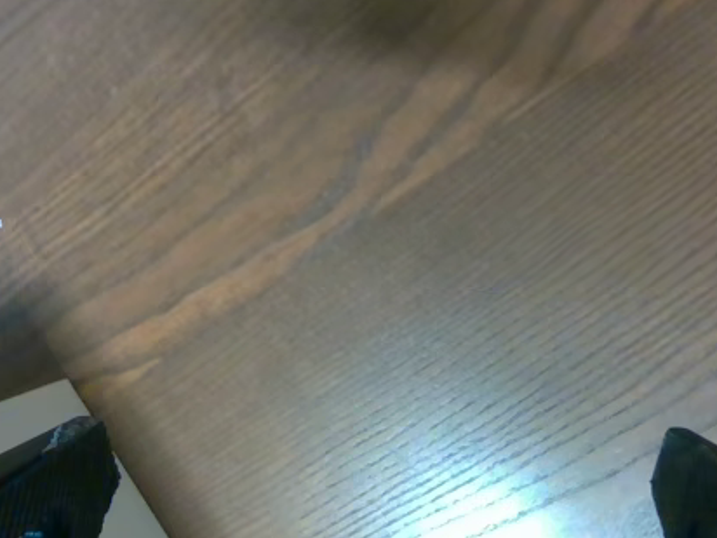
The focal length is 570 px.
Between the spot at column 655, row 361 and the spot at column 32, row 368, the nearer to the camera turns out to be the spot at column 655, row 361.
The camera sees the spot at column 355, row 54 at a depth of 272 mm.
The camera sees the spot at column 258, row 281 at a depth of 291 mm.
